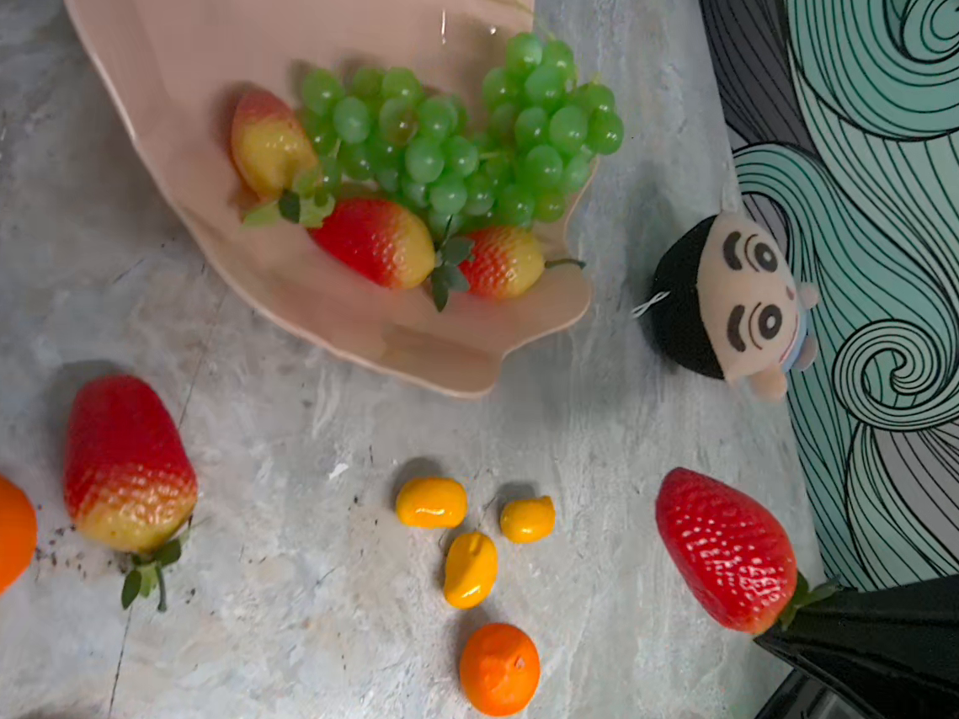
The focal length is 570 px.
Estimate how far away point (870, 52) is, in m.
0.547
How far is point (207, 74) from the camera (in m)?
0.241
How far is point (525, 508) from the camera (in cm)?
32.1
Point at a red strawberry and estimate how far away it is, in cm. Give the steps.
Location: (726, 540)
Edge pixels: (684, 577), (768, 512)
Span in pixels = sqrt((768 - 684)^2 + (577 - 512)^2) = 106 px
Real span ≈ 3.5 cm
Distance = focal length * real span / span in pixels = 570 * 3.5 / 106 = 18.8 cm
